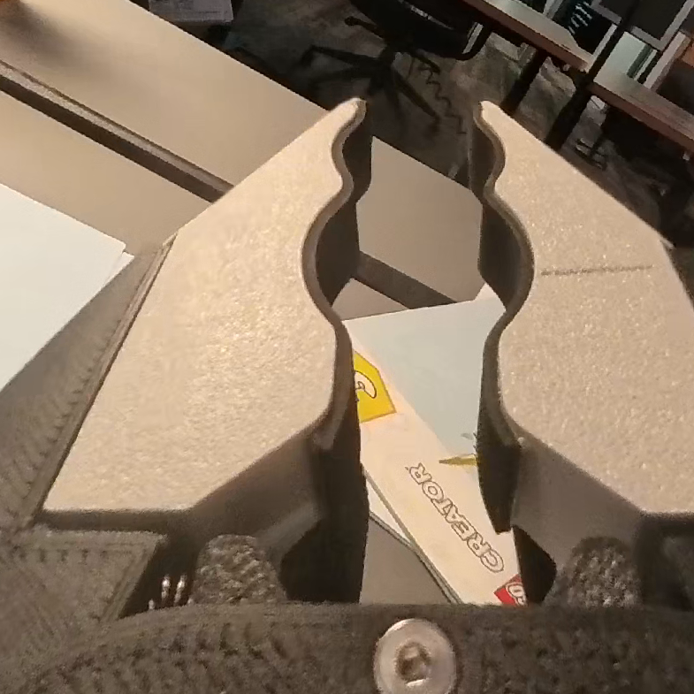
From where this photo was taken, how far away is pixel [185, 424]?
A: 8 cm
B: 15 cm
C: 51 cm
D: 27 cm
A: 8 cm
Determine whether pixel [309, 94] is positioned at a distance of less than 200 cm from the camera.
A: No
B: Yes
A: No
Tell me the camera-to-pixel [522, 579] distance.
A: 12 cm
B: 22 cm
B: 22 cm
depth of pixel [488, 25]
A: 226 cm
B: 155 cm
A: 226 cm
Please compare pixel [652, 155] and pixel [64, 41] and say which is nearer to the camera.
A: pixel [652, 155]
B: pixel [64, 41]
B: pixel [64, 41]
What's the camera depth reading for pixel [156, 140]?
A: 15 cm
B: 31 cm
B: 31 cm
